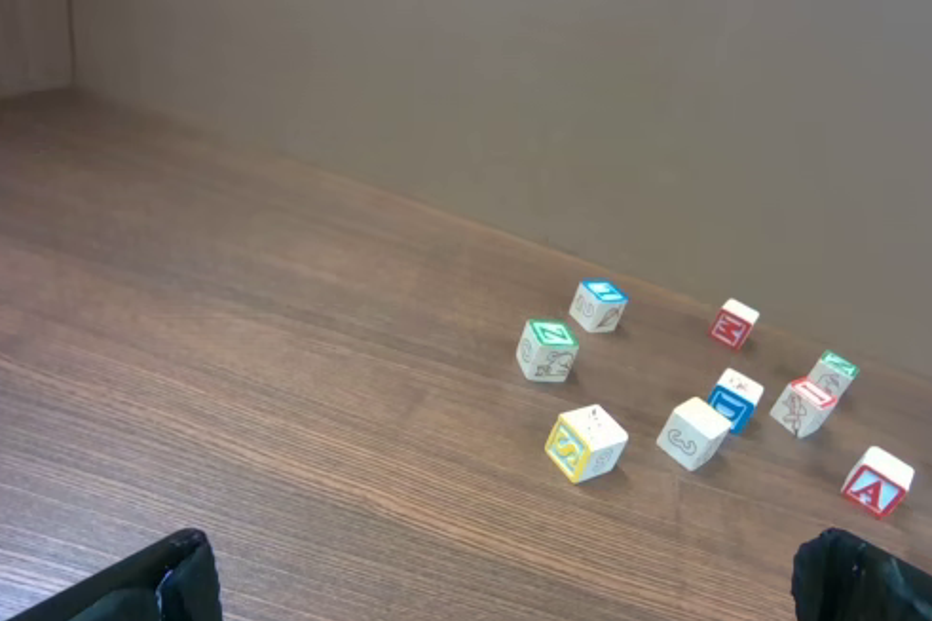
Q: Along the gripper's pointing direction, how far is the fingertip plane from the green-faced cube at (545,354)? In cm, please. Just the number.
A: 29.0
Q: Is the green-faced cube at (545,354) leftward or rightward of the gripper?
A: right
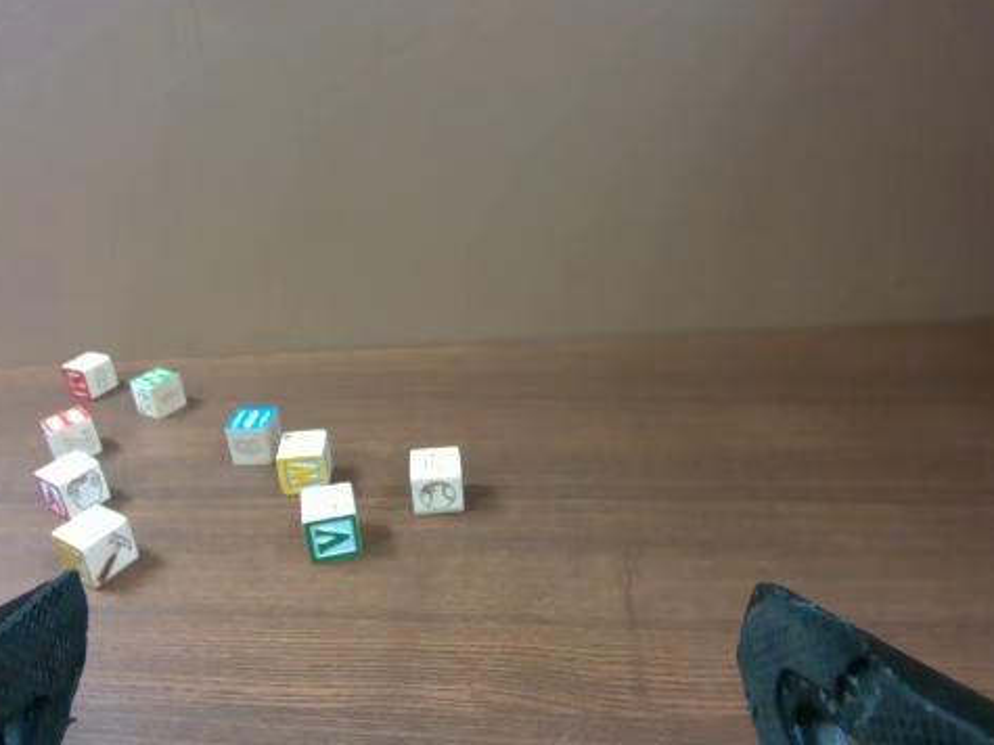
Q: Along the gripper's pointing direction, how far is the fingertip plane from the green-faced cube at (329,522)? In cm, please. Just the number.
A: 22.9
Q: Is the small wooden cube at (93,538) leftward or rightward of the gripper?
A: left
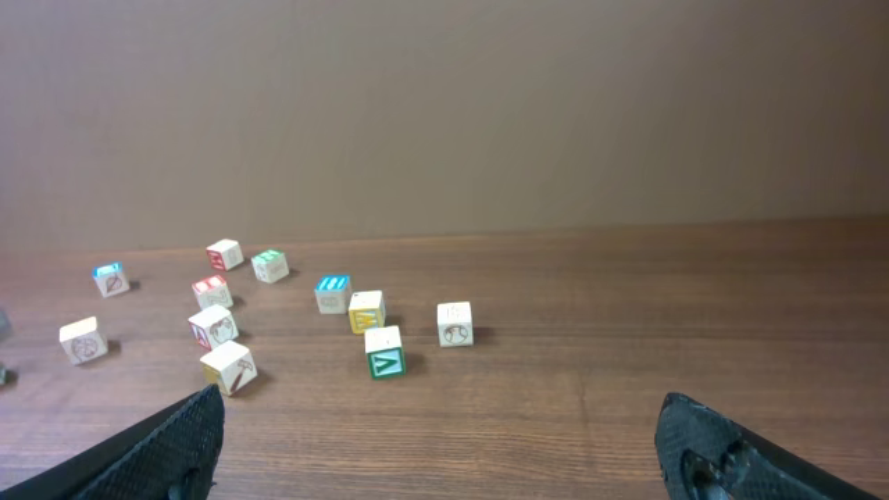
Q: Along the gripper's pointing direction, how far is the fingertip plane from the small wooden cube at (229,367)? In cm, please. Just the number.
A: 22.1
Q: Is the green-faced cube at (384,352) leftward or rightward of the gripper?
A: left
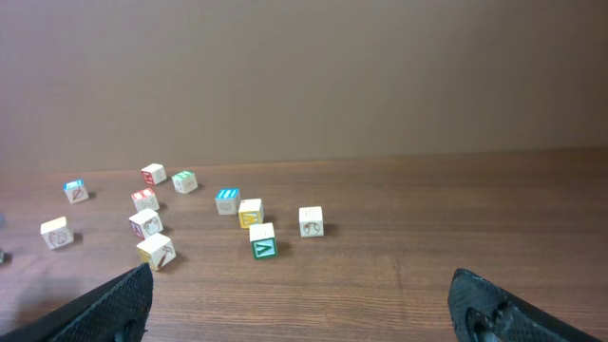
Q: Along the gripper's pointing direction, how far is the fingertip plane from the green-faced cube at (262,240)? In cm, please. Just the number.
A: 22.8
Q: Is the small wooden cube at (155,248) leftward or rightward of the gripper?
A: left
